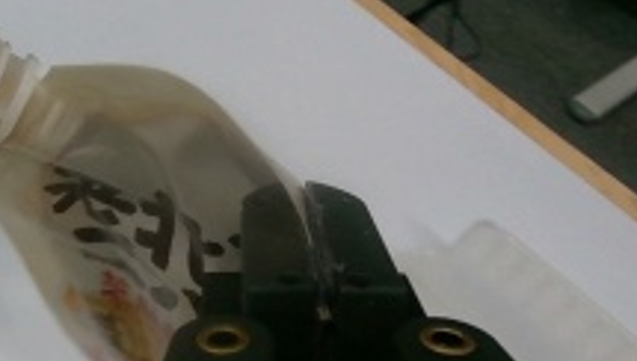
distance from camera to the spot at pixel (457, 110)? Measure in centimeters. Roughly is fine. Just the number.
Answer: 53
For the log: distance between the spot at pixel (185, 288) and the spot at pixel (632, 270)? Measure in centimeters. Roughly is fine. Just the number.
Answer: 41
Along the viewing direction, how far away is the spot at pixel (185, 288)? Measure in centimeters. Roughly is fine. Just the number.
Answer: 13
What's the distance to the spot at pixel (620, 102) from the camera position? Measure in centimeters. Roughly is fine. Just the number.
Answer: 164
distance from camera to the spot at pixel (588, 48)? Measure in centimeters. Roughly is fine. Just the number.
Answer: 176
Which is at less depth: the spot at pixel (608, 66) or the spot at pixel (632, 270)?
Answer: spot at pixel (632, 270)
